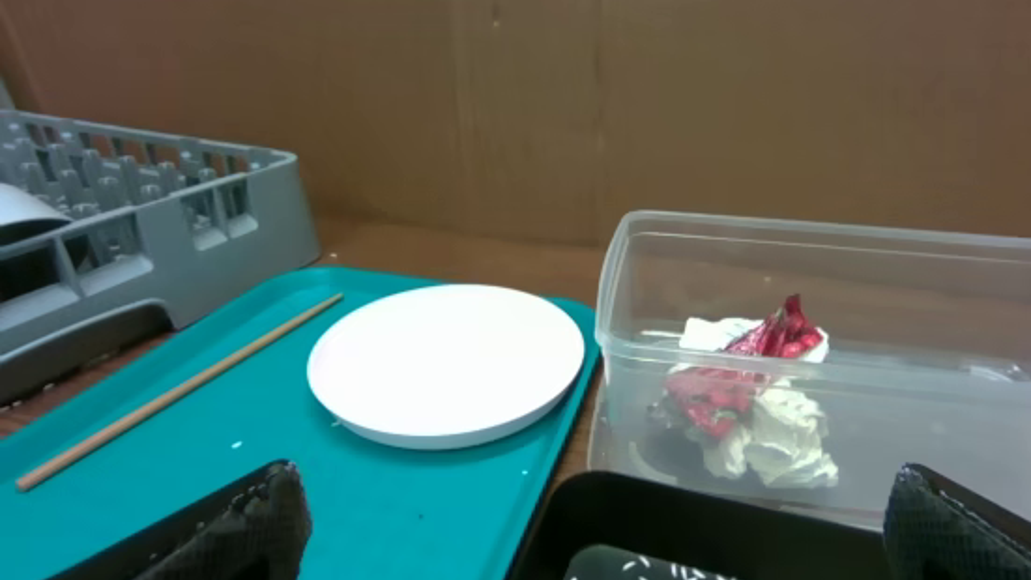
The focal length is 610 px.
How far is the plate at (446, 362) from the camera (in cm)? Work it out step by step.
True size ≈ 17.8 cm
Opposite edges: (307, 366), (579, 366)
Apparent size = 579 - 307 = 272 px
Depth = focal length × true size / apparent size = 610 × 17.8 / 272 = 39.9 cm
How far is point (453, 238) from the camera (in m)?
0.67
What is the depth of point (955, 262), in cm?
42.1
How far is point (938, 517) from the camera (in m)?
0.08
